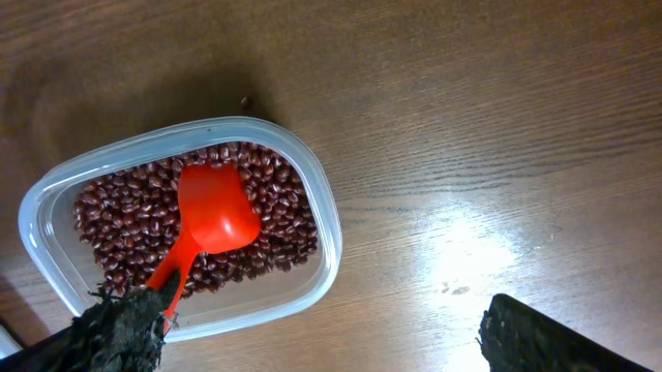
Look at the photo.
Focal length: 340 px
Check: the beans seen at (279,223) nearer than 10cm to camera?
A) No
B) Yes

A) No

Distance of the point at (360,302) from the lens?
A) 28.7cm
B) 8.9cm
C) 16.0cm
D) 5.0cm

A) 28.7cm

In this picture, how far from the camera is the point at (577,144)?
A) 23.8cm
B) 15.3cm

A) 23.8cm

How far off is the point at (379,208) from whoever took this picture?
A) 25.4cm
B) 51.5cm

A) 25.4cm

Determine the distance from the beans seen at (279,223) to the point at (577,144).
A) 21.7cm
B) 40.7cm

A) 21.7cm

